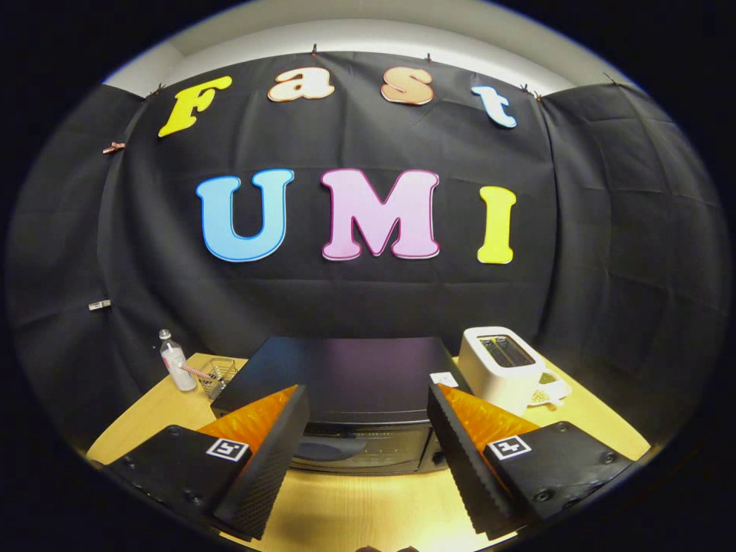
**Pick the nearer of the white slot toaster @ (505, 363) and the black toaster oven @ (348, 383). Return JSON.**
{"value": "black toaster oven"}

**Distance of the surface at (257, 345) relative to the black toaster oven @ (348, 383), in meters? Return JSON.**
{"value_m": 0.556}

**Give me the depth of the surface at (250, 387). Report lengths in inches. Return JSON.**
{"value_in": 10.8}

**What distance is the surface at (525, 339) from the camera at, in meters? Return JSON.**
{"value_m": 0.872}

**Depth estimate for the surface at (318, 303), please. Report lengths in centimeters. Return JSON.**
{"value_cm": 73.8}

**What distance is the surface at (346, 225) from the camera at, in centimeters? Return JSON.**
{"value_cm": 71.9}

